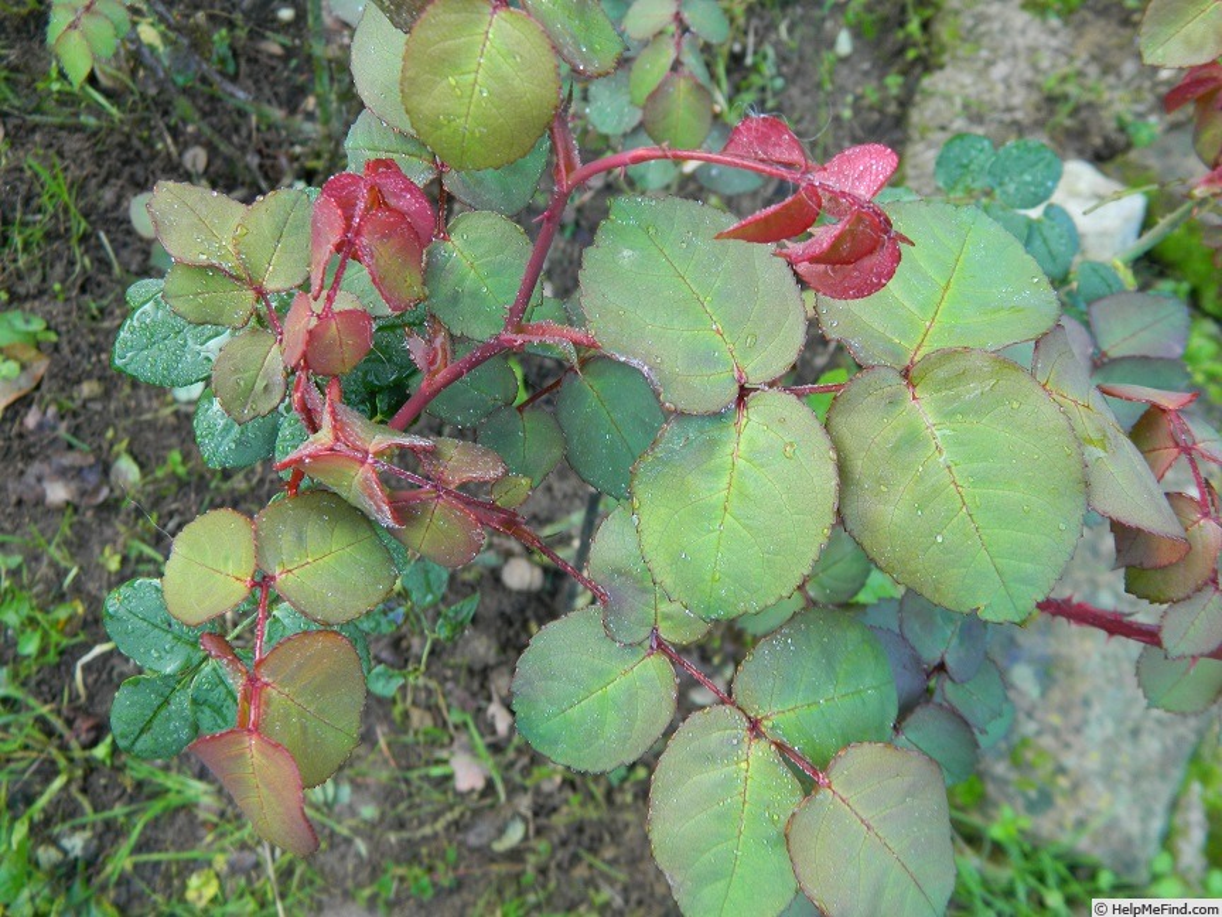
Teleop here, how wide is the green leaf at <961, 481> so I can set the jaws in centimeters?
5.1

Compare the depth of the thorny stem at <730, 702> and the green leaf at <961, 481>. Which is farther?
thorny stem

